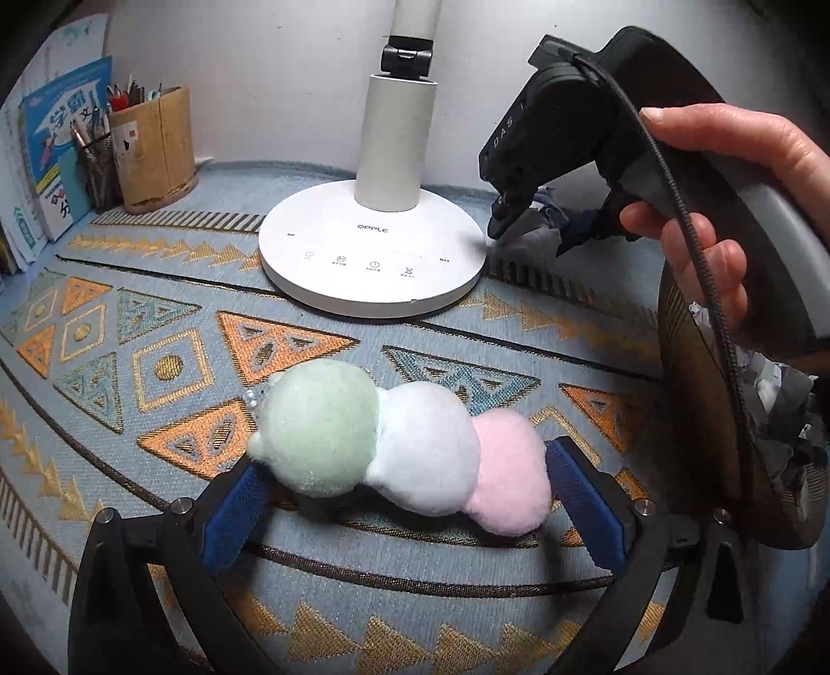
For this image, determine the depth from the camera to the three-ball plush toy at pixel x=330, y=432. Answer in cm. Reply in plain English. From the lens, the three-ball plush toy at pixel x=330, y=432 is about 8.4 centimetres away.
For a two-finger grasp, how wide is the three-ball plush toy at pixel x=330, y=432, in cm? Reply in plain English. The span of the three-ball plush toy at pixel x=330, y=432 from edge to edge is 4.0 centimetres.
